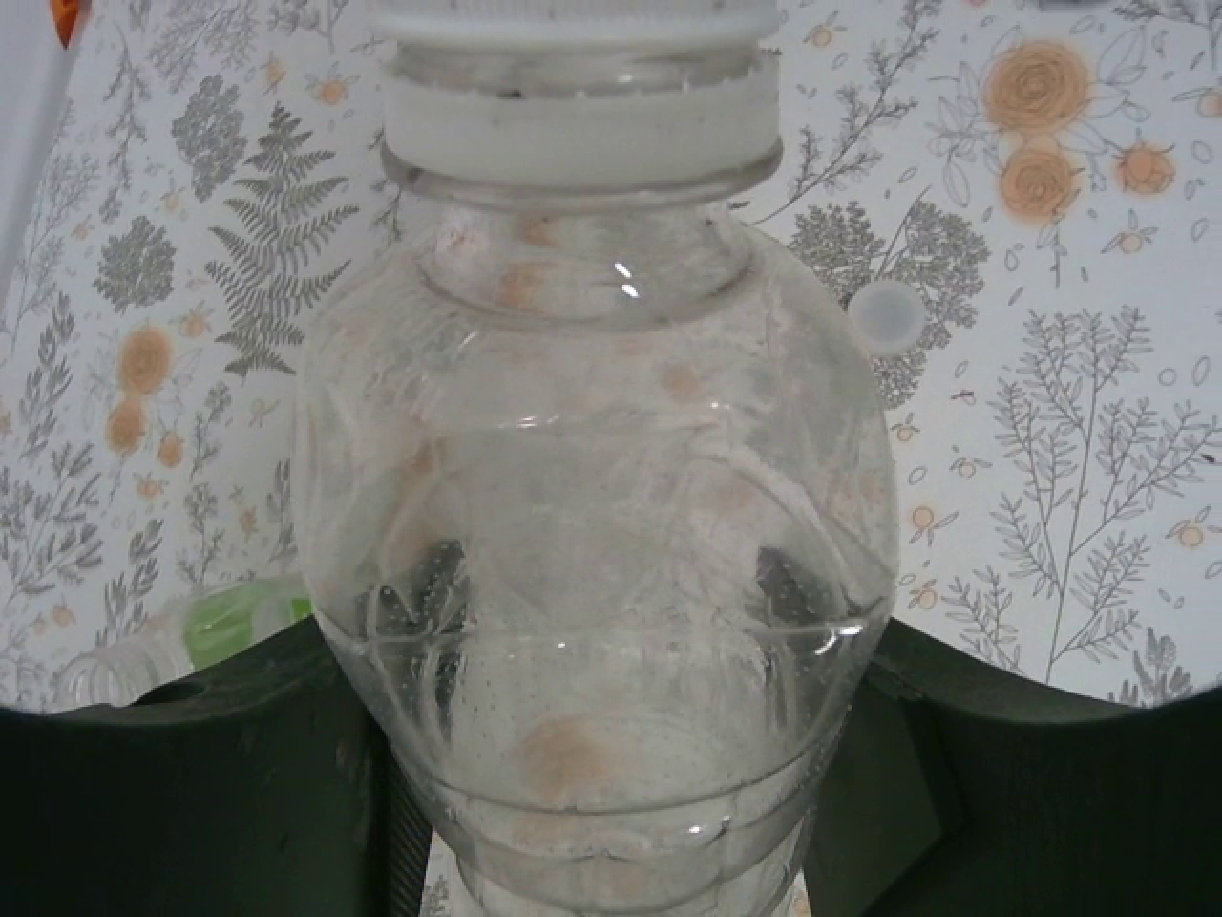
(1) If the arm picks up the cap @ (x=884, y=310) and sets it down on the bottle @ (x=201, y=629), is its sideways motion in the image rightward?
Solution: No
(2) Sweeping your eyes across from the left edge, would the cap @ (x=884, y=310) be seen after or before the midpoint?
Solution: After
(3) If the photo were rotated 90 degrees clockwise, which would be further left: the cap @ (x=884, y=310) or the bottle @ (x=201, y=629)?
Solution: The bottle
